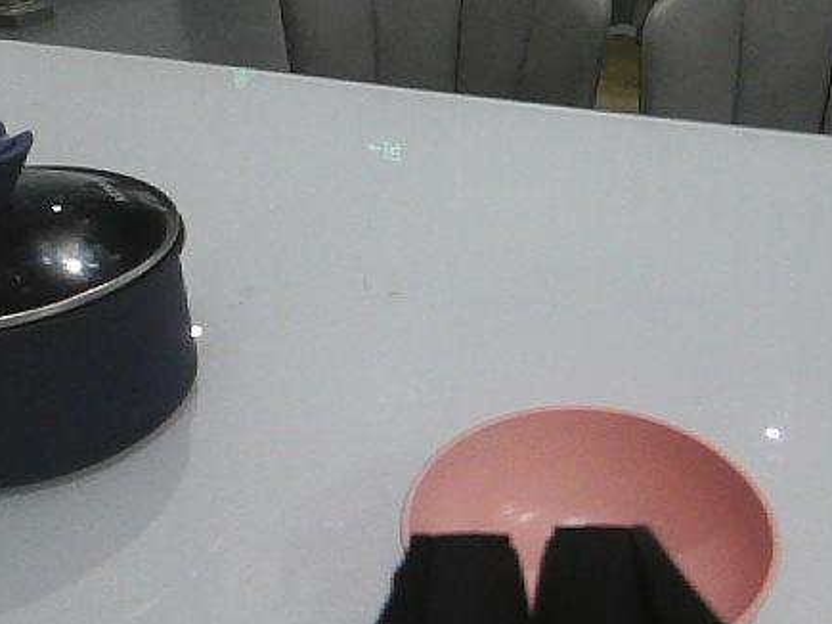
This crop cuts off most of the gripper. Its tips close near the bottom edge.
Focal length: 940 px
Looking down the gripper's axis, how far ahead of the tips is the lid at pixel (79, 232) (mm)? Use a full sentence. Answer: Measured along the approach axis, the fingertips are short of the lid at pixel (79, 232) by 333 mm.
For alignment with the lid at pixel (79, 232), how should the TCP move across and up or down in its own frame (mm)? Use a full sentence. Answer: The alignment correction needed for the lid at pixel (79, 232) in the gripper's own frame is 206 mm to the left and 36 mm down.
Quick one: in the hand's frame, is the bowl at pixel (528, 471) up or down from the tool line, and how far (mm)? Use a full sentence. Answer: For the arm to point straight at the bowl at pixel (528, 471), its up/down shift in the tool frame is 119 mm down.
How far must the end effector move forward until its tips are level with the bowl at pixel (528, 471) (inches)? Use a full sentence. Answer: The remaining forward travel before the fingers are even with the bowl at pixel (528, 471) is 10.0 in.
